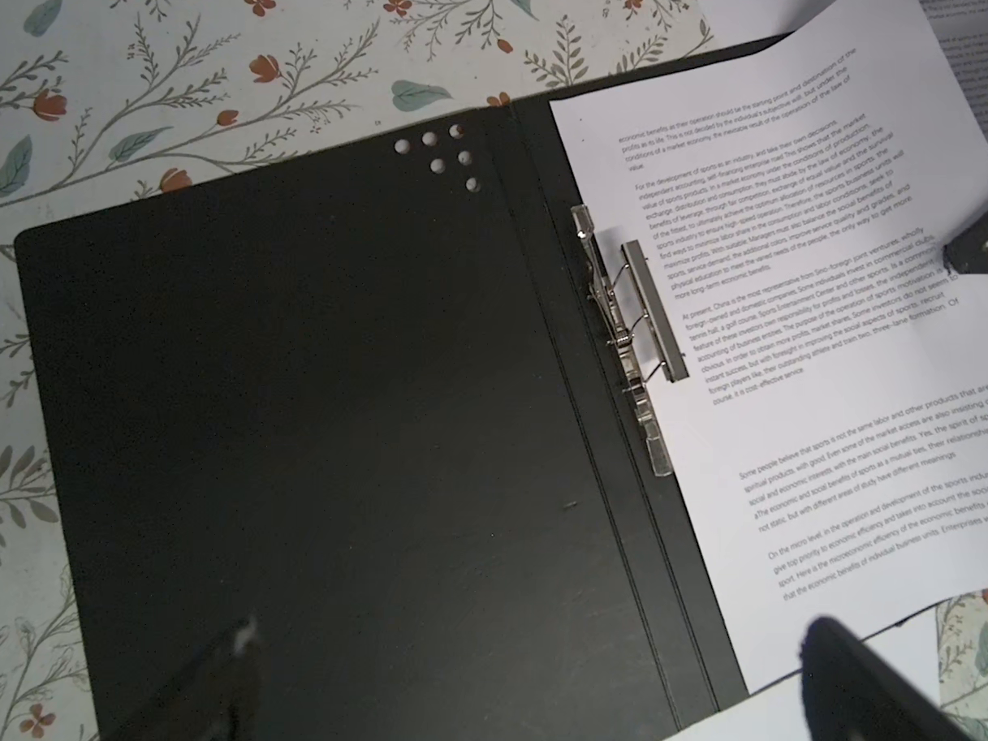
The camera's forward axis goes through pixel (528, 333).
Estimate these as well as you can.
In m, what are the coordinates of the metal spine clip in a camera-aligned frame (x right, y down, z forward) whose origin is the gripper's fingertip point?
0.039, -0.076, 0.193
If the camera's axes are x right, y down, z forward, what are the coordinates of the printed page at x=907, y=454 relative to the camera, in m?
0.200, 0.058, 0.292
